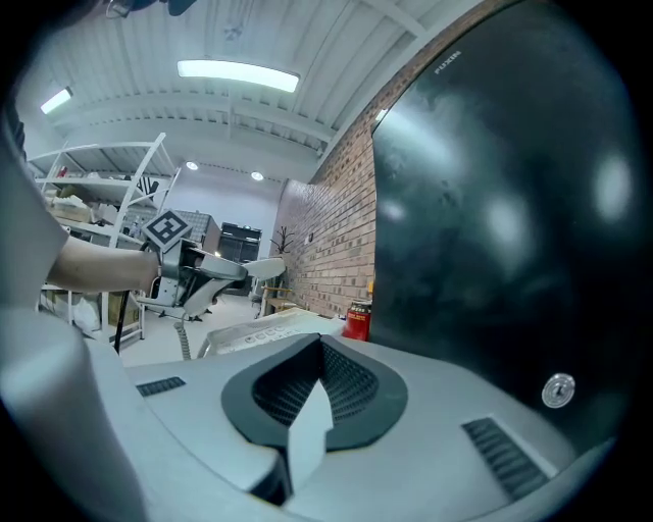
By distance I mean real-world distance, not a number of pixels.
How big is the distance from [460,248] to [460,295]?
3.9 cm

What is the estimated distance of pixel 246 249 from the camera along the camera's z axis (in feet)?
18.259

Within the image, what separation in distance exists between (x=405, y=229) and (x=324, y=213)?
1383mm

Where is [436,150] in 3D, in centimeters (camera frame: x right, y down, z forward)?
(12.6, -12.3, 12.9)

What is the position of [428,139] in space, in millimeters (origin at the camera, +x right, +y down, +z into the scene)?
(126, -147, 138)

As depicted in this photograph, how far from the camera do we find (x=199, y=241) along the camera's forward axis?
2129 millimetres

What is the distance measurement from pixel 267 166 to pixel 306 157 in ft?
2.003

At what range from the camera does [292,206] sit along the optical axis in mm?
3278

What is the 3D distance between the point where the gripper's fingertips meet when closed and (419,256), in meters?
0.126

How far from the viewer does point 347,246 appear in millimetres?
1016

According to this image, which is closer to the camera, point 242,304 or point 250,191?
point 242,304

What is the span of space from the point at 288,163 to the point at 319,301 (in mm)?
1938

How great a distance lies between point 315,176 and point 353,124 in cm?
93.7

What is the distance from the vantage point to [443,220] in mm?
123

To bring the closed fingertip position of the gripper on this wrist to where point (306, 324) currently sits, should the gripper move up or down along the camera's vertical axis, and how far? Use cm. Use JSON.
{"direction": "down", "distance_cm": 7.1}

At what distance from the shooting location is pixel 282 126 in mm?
1714

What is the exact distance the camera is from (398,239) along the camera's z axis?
18.0 cm

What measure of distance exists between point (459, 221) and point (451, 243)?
0.020m

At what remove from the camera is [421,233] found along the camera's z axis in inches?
5.75

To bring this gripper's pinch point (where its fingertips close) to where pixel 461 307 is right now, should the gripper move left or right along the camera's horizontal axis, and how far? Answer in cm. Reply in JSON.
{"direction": "right", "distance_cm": 11.8}

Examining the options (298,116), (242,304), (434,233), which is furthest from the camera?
(242,304)

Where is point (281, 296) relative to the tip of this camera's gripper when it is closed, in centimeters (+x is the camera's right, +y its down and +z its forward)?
(-64.7, 50.0, 213.7)

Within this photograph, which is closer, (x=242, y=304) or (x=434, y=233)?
(x=434, y=233)

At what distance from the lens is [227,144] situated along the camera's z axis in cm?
160.0

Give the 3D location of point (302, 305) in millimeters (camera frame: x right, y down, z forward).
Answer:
(-235, 493, 1607)

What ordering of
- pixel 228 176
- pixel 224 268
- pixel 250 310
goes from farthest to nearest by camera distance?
pixel 228 176, pixel 250 310, pixel 224 268

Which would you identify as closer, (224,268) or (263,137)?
(224,268)
